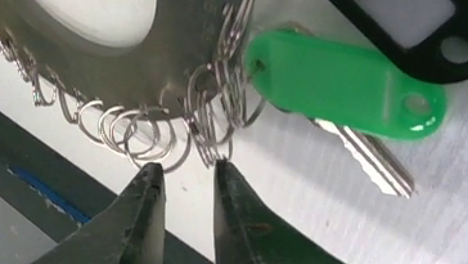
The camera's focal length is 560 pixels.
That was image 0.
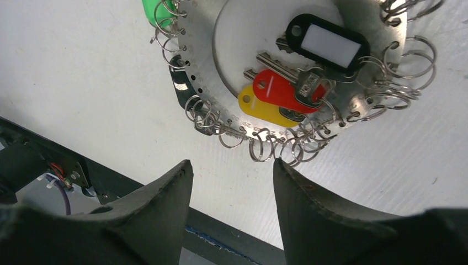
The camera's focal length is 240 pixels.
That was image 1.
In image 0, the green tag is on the right.
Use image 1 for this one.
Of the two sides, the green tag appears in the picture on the left.
